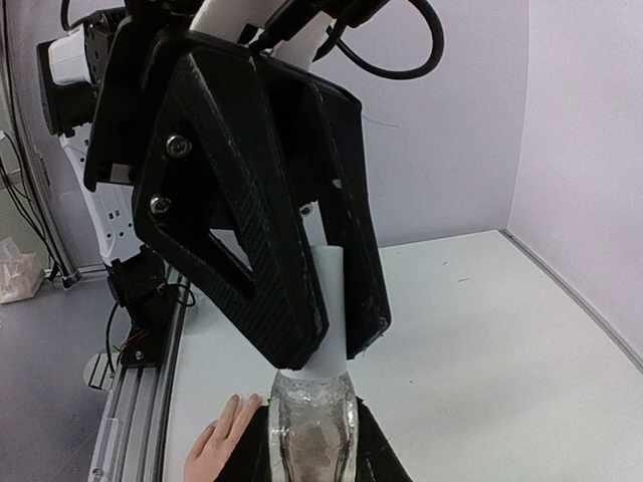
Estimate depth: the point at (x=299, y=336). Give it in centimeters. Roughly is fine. About 6 centimeters.
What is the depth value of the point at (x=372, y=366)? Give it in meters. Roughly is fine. I'd estimate 0.46 meters.
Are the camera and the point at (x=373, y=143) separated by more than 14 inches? yes
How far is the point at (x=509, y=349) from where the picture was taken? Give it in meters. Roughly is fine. Looks like 0.45 meters.
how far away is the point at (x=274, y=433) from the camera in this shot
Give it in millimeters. About 74 millimeters from the camera.
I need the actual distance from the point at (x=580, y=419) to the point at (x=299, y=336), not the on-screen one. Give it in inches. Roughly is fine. Best guess: 19 inches.
